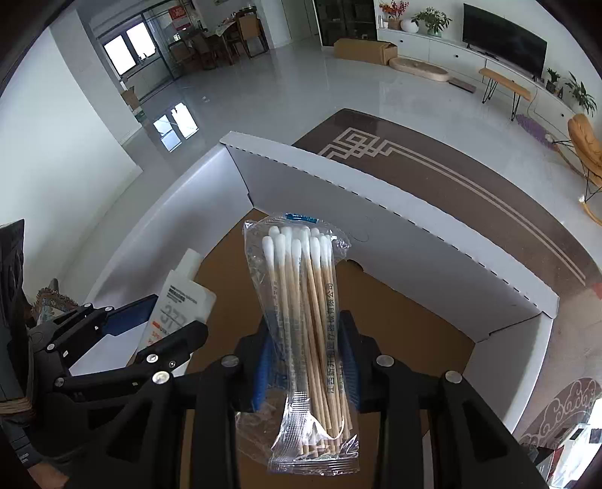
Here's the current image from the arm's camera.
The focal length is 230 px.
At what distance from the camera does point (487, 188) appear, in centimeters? 26
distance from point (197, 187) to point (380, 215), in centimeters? 18
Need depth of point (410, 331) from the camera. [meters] 0.19
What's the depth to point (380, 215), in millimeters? 155
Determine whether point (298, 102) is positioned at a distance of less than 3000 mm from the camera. yes
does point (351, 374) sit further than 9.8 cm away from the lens no
